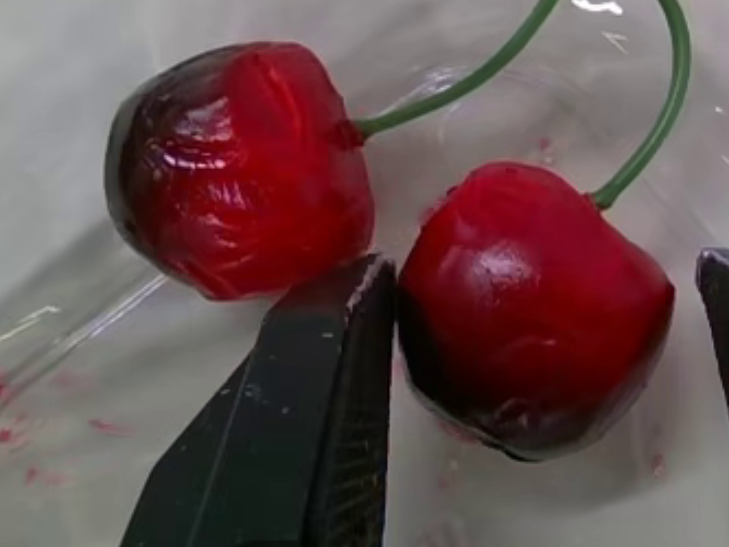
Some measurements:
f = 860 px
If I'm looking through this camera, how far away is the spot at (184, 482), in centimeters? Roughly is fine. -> 7 cm
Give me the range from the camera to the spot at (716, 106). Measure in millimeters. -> 107 mm
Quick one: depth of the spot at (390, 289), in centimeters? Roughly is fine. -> 11 cm
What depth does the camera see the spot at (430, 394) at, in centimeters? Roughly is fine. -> 10 cm
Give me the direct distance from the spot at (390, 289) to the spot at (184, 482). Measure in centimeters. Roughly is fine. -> 5 cm
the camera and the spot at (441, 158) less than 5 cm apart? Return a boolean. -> false
